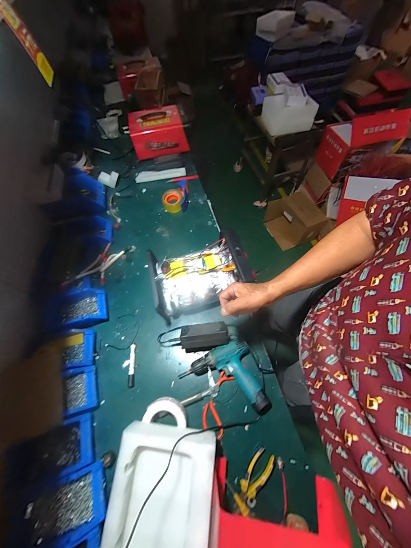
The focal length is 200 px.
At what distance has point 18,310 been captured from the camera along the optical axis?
2.084 ft

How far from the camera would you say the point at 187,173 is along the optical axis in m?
1.071

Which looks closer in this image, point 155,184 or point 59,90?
point 155,184

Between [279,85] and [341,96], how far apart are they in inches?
37.33

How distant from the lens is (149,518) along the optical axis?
19.00 inches

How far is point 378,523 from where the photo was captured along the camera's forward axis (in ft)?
0.573

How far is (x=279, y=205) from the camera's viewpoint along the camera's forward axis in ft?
5.545

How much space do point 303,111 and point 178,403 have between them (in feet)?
5.865

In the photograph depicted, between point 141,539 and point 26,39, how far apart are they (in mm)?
1177

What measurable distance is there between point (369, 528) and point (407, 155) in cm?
184.1

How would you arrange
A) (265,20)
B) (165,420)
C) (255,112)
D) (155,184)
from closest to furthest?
1. (165,420)
2. (155,184)
3. (255,112)
4. (265,20)

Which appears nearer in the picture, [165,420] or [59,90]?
[165,420]

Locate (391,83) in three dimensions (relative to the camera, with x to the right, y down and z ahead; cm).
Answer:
(164.1, -167.9, 177.6)

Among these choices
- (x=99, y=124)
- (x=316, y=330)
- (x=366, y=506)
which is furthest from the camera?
(x=99, y=124)

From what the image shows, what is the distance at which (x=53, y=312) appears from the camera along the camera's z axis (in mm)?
723

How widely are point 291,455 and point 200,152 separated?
7.239ft

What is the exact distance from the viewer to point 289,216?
5.512ft

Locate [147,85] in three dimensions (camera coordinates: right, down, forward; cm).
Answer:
(-32.5, -106.1, 113.2)

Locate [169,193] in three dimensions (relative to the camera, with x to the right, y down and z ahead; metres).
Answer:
(-0.168, -0.377, 0.943)

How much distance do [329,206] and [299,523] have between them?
1745 mm

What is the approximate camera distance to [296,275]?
42.1cm

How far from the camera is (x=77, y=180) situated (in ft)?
2.971

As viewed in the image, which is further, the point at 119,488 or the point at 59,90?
the point at 59,90
